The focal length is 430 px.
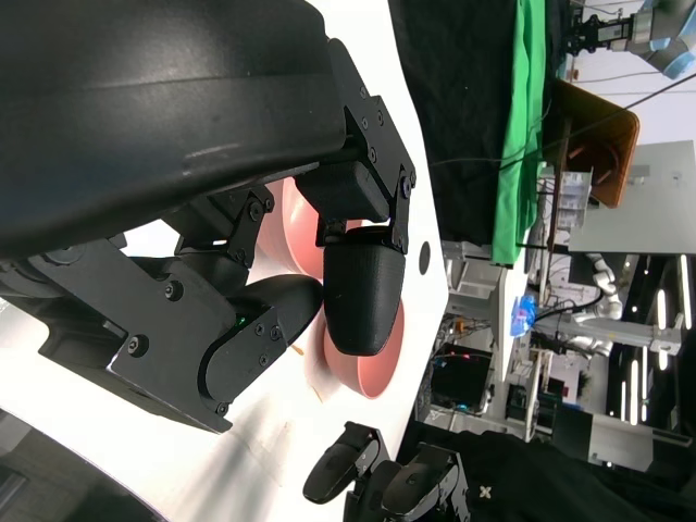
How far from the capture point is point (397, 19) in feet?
2.490

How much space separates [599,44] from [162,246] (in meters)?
1.323

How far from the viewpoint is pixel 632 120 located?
970 mm

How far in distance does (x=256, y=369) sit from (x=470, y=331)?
2.742 meters

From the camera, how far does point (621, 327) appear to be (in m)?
2.240

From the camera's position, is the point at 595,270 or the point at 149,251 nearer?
the point at 149,251

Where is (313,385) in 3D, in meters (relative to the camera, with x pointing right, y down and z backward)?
(-0.041, 0.127, -0.440)

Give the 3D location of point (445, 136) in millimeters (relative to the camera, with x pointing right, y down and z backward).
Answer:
(194, -264, -913)

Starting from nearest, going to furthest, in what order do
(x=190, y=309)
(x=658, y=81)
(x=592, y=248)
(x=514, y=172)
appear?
1. (x=190, y=309)
2. (x=514, y=172)
3. (x=592, y=248)
4. (x=658, y=81)

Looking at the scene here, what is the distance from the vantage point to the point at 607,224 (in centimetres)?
133.4

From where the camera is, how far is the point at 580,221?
1.057 m

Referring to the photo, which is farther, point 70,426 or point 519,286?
point 519,286

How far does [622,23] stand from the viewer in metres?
1.115

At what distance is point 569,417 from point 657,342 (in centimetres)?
95.1

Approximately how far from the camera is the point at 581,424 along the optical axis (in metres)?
2.841

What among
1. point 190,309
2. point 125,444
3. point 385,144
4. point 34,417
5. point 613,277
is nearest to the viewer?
point 190,309

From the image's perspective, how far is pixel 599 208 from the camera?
137.4 cm

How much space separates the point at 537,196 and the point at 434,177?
389 millimetres

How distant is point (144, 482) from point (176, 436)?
32 mm

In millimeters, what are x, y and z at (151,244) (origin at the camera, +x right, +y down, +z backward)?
(-119, -10, -253)

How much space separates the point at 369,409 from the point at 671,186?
4.334ft

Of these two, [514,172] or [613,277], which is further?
[613,277]

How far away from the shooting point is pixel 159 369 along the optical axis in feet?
0.267
